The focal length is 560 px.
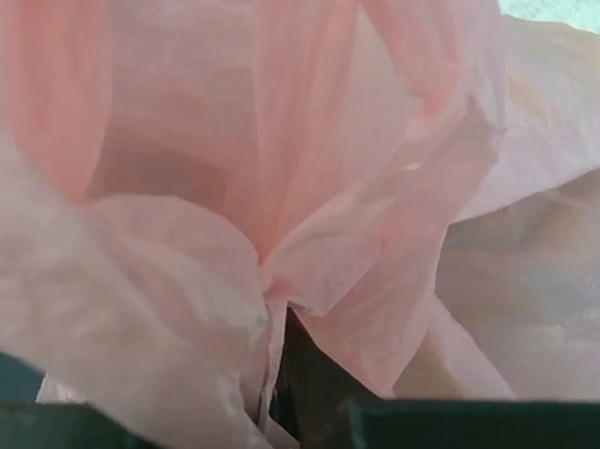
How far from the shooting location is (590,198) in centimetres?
28.6

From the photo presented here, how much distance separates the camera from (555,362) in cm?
27.0

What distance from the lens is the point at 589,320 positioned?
0.27 metres

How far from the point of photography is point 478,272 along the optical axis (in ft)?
0.91

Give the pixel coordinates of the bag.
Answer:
(276,364)

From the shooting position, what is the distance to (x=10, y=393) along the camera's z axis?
44.6 centimetres
